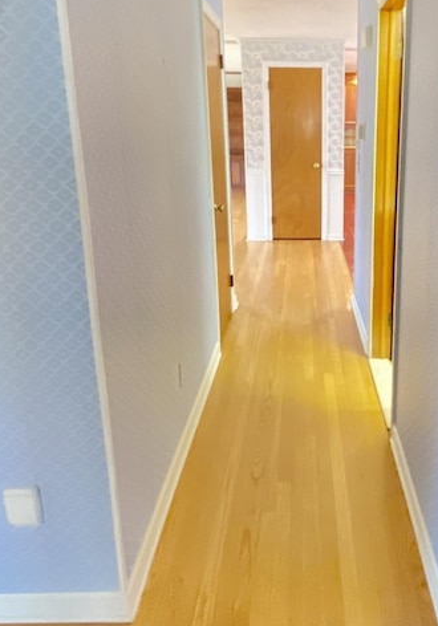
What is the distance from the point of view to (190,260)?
7.64ft

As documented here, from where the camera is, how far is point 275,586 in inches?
66.8

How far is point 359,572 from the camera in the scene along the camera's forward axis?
5.60 ft

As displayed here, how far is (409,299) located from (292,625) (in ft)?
3.66

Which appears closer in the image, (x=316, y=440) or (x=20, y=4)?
(x=20, y=4)

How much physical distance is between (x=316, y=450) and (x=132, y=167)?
1507 millimetres

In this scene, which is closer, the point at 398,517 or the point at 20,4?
the point at 20,4

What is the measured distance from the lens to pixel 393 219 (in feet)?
8.19

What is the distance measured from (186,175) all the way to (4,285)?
1.14 m

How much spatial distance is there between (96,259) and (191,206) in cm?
113

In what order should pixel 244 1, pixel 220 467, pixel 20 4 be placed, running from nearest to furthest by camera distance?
pixel 20 4 < pixel 220 467 < pixel 244 1

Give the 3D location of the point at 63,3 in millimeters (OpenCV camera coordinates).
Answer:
(-362, -719, 1005)

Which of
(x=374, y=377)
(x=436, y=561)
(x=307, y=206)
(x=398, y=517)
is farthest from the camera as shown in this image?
(x=307, y=206)

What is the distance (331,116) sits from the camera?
486 cm

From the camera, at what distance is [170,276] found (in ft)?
6.53

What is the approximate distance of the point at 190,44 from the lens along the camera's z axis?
7.11 ft

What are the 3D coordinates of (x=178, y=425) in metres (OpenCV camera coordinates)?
(-0.15, 0.44, 2.18)

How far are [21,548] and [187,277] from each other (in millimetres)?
1152

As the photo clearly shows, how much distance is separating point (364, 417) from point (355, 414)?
0.05 m

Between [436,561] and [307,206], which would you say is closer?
[436,561]

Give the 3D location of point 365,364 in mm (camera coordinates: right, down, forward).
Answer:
(900, 280, 2853)

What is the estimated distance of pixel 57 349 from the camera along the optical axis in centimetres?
134

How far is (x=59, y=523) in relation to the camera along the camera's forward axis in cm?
154
